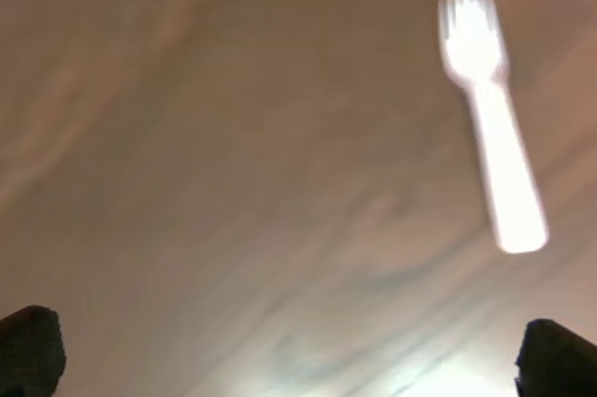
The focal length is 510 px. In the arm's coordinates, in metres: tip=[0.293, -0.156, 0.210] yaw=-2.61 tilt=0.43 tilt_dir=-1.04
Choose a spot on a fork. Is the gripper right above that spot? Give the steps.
Fork: pixel (473, 52)
Spot straight below the gripper: (288, 226)
Offset right in the image ≈ 0.111 m
Offset up in the image ≈ 0.106 m
Image right, in the arm's axes = (cos(yaw), sin(yaw)) = (cos(-2.61), sin(-2.61)) = (-0.862, -0.507)
Image up, in the arm's axes = (-sin(yaw), cos(yaw)) = (0.507, -0.862)
Move = offset right × image right + offset up × image up = 0.111 × (-0.862, -0.507) + 0.106 × (0.507, -0.862) = (-0.042, -0.148) m
Target = tip + move = (0.293, -0.156) + (-0.042, -0.148) = (0.251, -0.304) m
Distance to move = √((-0.042)² + (-0.148)²) = 0.154 m
Lined up (within 0.02 m)? 0.154 ≥ 0.02, so no
